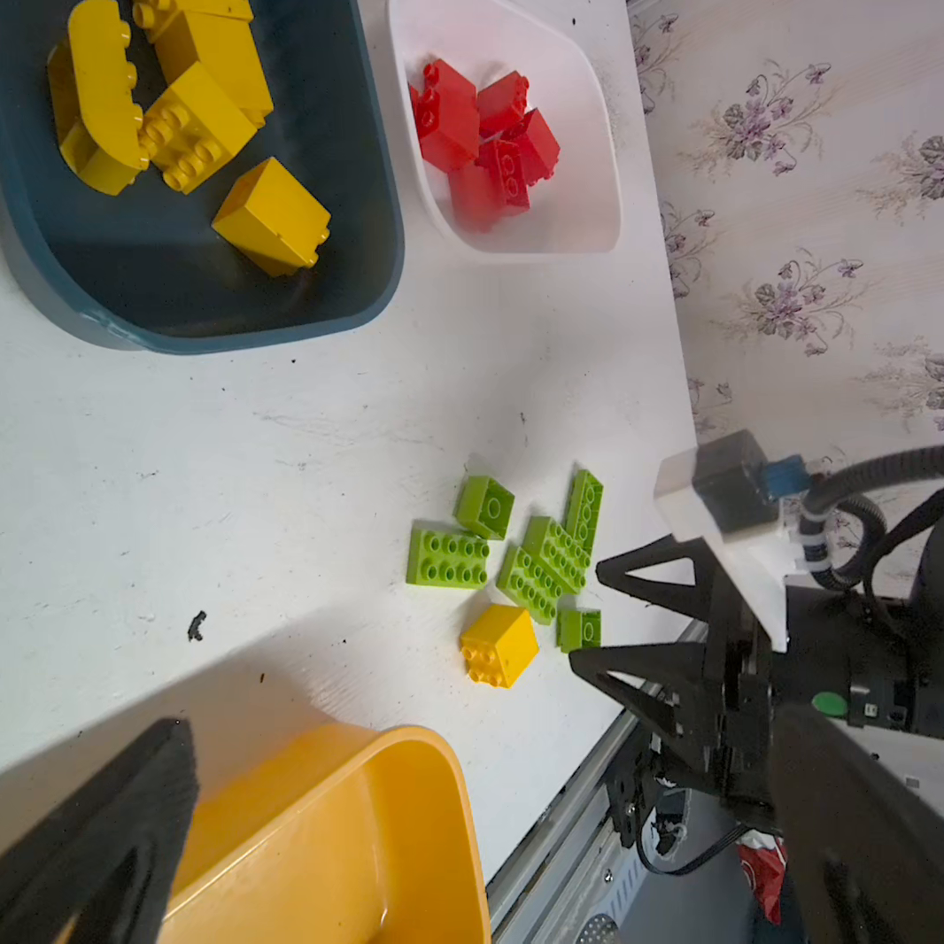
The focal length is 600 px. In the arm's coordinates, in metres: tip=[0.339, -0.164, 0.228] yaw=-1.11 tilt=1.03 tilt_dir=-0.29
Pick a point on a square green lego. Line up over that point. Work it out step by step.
Square green lego: at (444, 558)
Going straight down, the gripper lands at: (82, 624)
Offset right in the image ≈ 0.195 m
Offset up in the image ≈ 0.019 m
Image right, in the arm's axes = (cos(yaw), sin(yaw)) = (cos(-1.11), sin(-1.11)) = (0.445, -0.896)
Image up, in the arm's axes = (-sin(yaw), cos(yaw)) = (0.896, 0.445)
Move = offset right · image right + offset up · image up = 0.195 · (0.445, -0.896) + 0.019 · (0.896, 0.445) = (0.104, -0.166) m
Goal = tip + move = (0.339, -0.164) + (0.104, -0.166) = (0.443, -0.330) m
Length of the move = √(0.104² + (-0.166)²) = 0.196 m
Lined up before the move (within 0.02 m)? 0.196 ≥ 0.02, so no
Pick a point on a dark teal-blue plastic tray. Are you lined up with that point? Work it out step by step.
Dark teal-blue plastic tray: at (126, 266)
Going straight down, the gripper lands at: (82, 624)
Offset right in the image ≈ -0.002 m
Offset up in the image ≈ 0.140 m
Image right, in the arm's axes = (cos(yaw), sin(yaw)) = (cos(-1.11), sin(-1.11)) = (0.445, -0.896)
Image up, in the arm's axes = (-sin(yaw), cos(yaw)) = (0.896, 0.445)
Move = offset right · image right + offset up · image up = -0.002 · (0.445, -0.896) + 0.140 · (0.896, 0.445) = (0.125, 0.064) m
Goal = tip + move = (0.339, -0.164) + (0.125, 0.064) = (0.464, -0.100) m
Length of the move = √(0.125² + 0.064²) = 0.140 m
Lined up (within 0.02 m)? 0.140 ≥ 0.02, so no
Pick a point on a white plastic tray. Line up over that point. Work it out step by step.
White plastic tray: at (451, 19)
Going straight down, the gripper lands at: (82, 624)
Offset right in the image ≈ 0.156 m
Offset up in the image ≈ 0.344 m
Image right, in the arm's axes = (cos(yaw), sin(yaw)) = (cos(-1.11), sin(-1.11)) = (0.445, -0.896)
Image up, in the arm's axes = (-sin(yaw), cos(yaw)) = (0.896, 0.445)
Move = offset right · image right + offset up · image up = 0.156 · (0.445, -0.896) + 0.344 · (0.896, 0.445) = (0.378, 0.013) m
Goal = tip + move = (0.339, -0.164) + (0.378, 0.013) = (0.717, -0.151) m
Length of the move = √(0.378² + 0.013²) = 0.378 m
Lined up before the move (within 0.02 m)? 0.378 ≥ 0.02, so no
